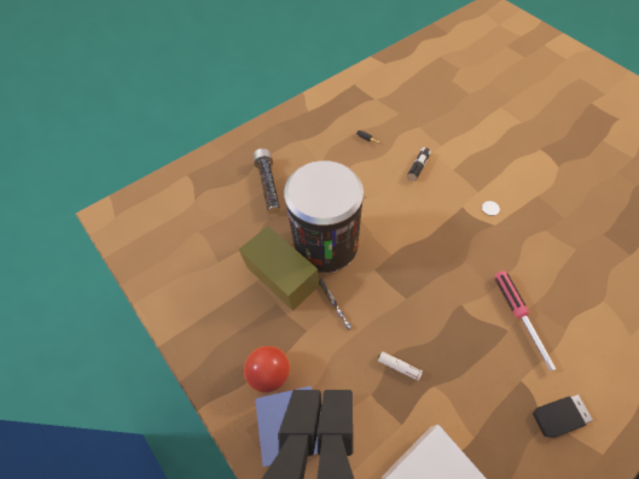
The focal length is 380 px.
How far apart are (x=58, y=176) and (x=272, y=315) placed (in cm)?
169.9

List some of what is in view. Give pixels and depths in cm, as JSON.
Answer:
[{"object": "screwdriver", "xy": [521, 311], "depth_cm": 38.3}, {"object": "battery", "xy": [400, 366], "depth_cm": 36.4}, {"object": "can", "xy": [325, 214], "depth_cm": 33.9}, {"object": "plug", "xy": [562, 416], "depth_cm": 33.5}, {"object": "ball", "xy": [266, 369], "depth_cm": 33.8}]

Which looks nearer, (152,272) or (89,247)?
(152,272)

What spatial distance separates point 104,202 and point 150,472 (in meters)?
0.90

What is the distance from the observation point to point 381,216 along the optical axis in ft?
1.53

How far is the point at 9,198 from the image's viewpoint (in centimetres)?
164.4

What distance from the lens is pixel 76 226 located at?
5.125ft

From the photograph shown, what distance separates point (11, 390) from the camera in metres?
1.25

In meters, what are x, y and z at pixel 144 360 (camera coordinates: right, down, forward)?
(-0.580, 0.404, 1.280)

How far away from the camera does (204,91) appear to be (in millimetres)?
1942

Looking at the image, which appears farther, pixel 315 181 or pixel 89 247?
pixel 89 247

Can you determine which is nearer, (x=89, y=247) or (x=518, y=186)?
(x=518, y=186)

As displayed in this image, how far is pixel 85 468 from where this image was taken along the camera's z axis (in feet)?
2.62

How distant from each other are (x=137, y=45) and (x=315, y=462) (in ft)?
7.86

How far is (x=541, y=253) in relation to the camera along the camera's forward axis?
1.415 feet

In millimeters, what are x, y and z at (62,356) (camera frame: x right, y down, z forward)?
(-854, 392, 1299)

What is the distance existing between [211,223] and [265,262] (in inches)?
4.60

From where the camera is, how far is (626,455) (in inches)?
12.73
